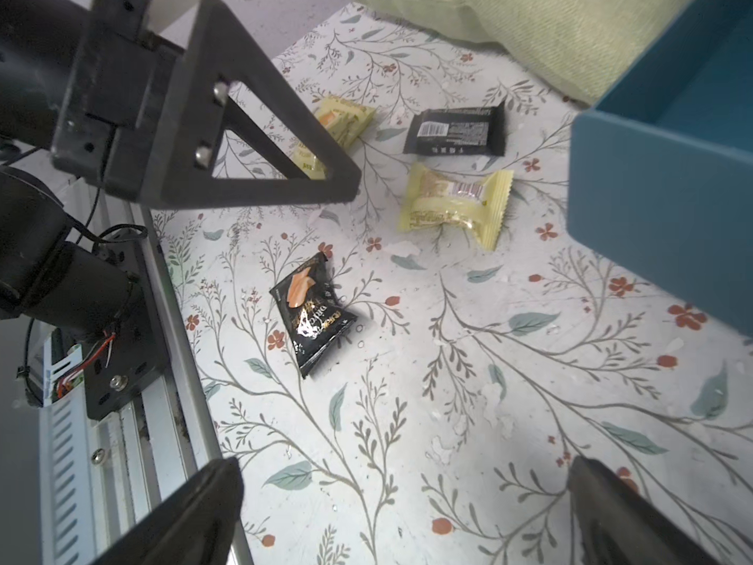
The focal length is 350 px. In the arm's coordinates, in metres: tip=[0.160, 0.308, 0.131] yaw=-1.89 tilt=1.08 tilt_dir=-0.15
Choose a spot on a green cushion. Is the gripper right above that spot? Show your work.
Green cushion: pixel (575, 22)
Spot straight below the gripper: (472, 507)
Error right in the picture ≈ 0.104 m
Error up in the picture ≈ 0.244 m
Picture right, in the arm's axes = (cos(yaw), sin(yaw)) = (cos(-1.89), sin(-1.89)) = (-0.314, -0.949)
Picture up, in the arm's axes = (-sin(yaw), cos(yaw)) = (0.949, -0.314)
Move = error right × picture right + error up × picture up = 0.104 × (-0.314, -0.949) + 0.244 × (0.949, -0.314) = (0.199, -0.175) m
New position = tip + move = (0.160, 0.308) + (0.199, -0.175) = (0.359, 0.133) m
Distance to move = √(0.199² + (-0.175)²) = 0.265 m
Lined up (within 0.02 m)? 0.265 ≥ 0.02, so no
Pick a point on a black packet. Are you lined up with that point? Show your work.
Black packet: pixel (470, 130)
Spot straight below the gripper: (472, 507)
Error right in the picture ≈ 0.027 m
Error up in the picture ≈ 0.260 m
Picture right, in the arm's axes = (cos(yaw), sin(yaw)) = (cos(-1.89), sin(-1.89)) = (-0.314, -0.949)
Picture up, in the arm's axes = (-sin(yaw), cos(yaw)) = (0.949, -0.314)
Move = error right × picture right + error up × picture up = 0.027 × (-0.314, -0.949) + 0.260 × (0.949, -0.314) = (0.238, -0.107) m
New position = tip + move = (0.160, 0.308) + (0.238, -0.107) = (0.398, 0.201) m
Distance to move = √(0.238² + (-0.107)²) = 0.261 m
Lined up (within 0.02 m)? 0.261 ≥ 0.02, so no
